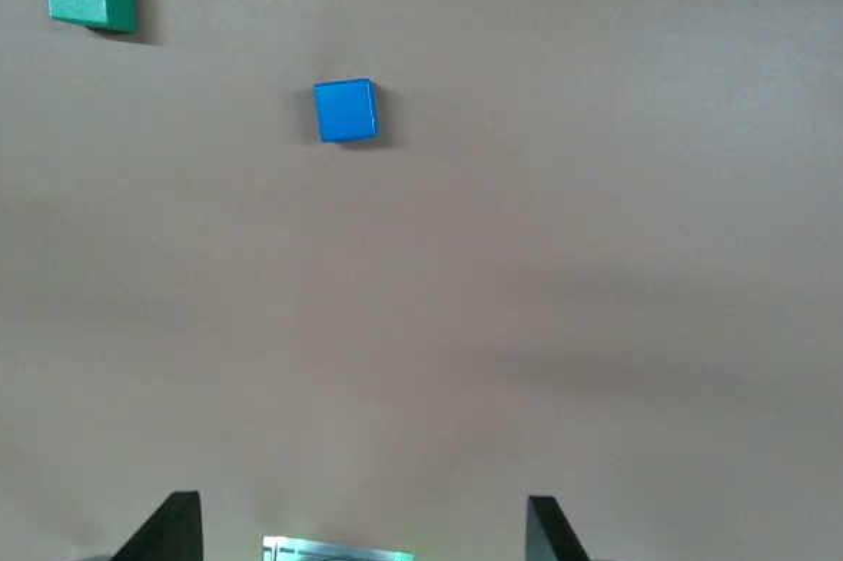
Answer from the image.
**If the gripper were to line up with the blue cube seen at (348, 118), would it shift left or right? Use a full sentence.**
To bring the tool in line with the blue cube seen at (348, 118), nudge it left.

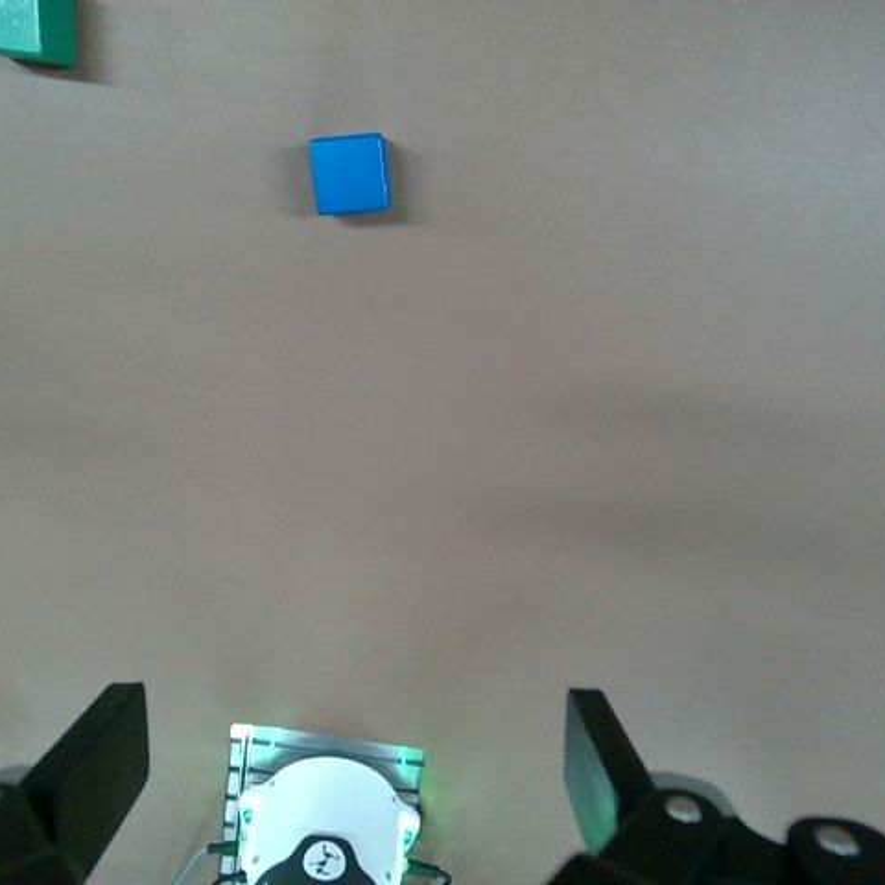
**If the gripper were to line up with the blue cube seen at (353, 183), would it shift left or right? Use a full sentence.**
To bring the tool in line with the blue cube seen at (353, 183), nudge it left.

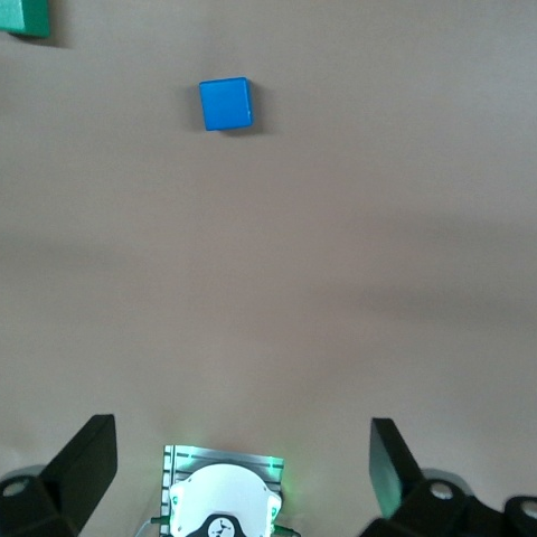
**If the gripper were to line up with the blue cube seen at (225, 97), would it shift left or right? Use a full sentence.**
To bring the tool in line with the blue cube seen at (225, 97), nudge it left.

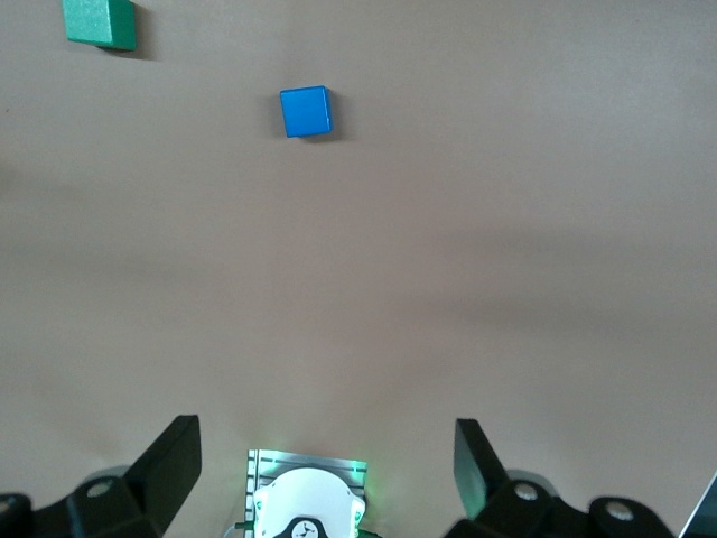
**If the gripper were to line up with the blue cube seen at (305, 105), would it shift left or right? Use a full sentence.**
To bring the tool in line with the blue cube seen at (305, 105), nudge it left.

